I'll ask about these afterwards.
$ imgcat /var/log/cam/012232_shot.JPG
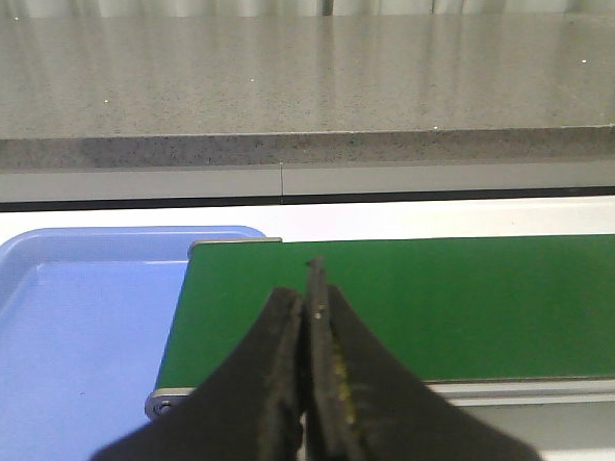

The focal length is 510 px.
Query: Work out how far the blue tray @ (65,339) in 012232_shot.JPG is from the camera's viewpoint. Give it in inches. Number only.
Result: 17.3
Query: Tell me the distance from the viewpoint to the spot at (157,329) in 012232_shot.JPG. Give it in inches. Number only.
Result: 17.6
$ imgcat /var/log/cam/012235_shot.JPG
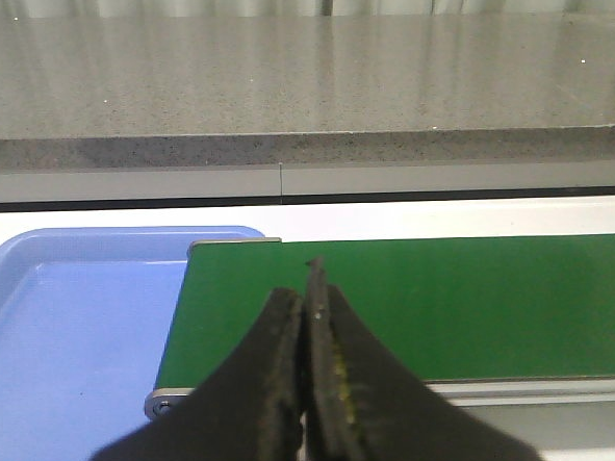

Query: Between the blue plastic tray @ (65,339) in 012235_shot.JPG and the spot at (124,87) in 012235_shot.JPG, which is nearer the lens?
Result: blue plastic tray @ (65,339) in 012235_shot.JPG
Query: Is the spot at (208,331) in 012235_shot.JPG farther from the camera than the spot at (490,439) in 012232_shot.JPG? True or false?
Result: True.
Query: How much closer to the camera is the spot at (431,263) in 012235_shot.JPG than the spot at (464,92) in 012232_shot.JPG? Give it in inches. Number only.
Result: 9.9
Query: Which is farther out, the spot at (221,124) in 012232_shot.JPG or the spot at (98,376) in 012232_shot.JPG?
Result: spot at (221,124) in 012232_shot.JPG
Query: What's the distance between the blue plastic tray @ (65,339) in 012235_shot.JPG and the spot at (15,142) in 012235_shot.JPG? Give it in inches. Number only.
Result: 10.0
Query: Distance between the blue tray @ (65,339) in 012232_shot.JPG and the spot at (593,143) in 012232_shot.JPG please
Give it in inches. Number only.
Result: 22.8
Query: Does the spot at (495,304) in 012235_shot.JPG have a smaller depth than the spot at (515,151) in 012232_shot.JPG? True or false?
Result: True.
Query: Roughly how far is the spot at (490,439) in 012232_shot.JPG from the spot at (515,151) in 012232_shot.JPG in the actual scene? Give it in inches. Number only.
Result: 22.6
